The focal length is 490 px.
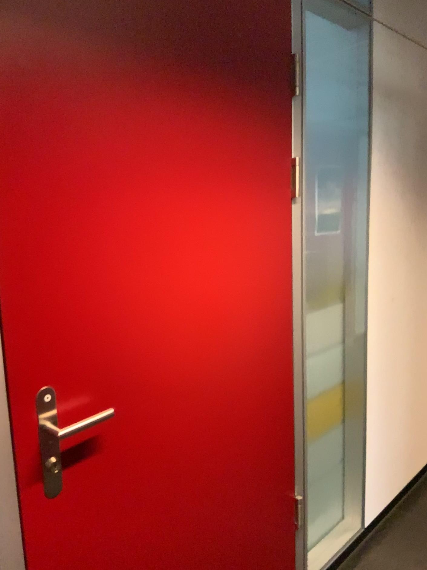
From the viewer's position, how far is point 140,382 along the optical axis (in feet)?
3.79

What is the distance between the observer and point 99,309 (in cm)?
106

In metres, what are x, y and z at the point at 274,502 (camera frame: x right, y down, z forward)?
(0.20, 0.71, 1.61)

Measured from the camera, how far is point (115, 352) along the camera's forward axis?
1097mm

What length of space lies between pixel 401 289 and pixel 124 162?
1488 millimetres

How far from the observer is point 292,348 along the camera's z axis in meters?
1.63

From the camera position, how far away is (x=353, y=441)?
2070 millimetres

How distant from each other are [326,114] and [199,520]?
1.51 metres

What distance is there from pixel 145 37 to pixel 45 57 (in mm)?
259

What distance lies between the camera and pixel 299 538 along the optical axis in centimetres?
175

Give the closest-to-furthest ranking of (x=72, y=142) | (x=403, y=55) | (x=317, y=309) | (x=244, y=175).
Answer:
(x=72, y=142), (x=244, y=175), (x=317, y=309), (x=403, y=55)

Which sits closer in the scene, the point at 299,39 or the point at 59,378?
the point at 59,378

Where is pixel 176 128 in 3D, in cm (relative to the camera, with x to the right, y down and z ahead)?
(-9, -38, 116)

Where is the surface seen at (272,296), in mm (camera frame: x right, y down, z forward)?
(181, 34, 1502)

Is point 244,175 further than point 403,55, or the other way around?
point 403,55

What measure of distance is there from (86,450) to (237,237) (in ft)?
2.20

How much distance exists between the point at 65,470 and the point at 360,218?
1.44m

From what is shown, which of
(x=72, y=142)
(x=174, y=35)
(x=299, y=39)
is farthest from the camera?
(x=299, y=39)

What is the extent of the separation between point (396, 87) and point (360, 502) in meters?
1.78

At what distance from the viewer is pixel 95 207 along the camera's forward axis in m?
1.02

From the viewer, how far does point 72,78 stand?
3.13 feet

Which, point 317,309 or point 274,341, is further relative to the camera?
point 317,309

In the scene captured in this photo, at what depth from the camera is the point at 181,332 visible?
1.24 metres
